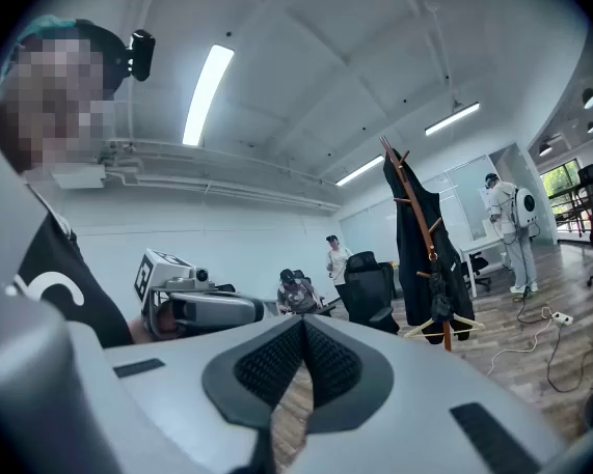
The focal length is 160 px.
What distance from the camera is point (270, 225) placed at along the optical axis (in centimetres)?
344.8

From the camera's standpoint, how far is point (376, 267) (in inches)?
48.29

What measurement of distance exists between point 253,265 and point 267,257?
13.22 inches

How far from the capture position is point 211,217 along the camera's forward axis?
8.913 ft

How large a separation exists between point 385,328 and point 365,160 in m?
4.07

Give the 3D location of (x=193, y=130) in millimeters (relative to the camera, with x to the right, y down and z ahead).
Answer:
(-1127, -1156, 1366)

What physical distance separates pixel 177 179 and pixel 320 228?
3524 mm

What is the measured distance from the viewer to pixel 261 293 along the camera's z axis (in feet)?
9.31

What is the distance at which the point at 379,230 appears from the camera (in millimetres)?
3786

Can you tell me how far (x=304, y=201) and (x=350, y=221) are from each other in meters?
1.59

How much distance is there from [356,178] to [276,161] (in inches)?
94.32

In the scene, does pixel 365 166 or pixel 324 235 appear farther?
pixel 324 235

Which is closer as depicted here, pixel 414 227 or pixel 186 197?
pixel 414 227

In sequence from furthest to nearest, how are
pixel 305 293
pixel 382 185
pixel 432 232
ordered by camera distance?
pixel 382 185 → pixel 305 293 → pixel 432 232

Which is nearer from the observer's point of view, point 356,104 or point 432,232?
point 432,232

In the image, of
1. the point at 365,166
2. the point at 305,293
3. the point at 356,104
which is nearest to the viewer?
the point at 305,293

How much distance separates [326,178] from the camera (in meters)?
4.32

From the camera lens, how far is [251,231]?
312.8cm

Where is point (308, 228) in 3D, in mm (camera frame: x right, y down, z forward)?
(330, -223, 4157)

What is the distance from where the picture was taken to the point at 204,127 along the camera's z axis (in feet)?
4.58

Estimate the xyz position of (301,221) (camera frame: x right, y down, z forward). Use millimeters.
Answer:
(133, -409, 4083)

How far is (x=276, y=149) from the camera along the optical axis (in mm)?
3118

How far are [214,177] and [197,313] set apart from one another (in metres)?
3.08
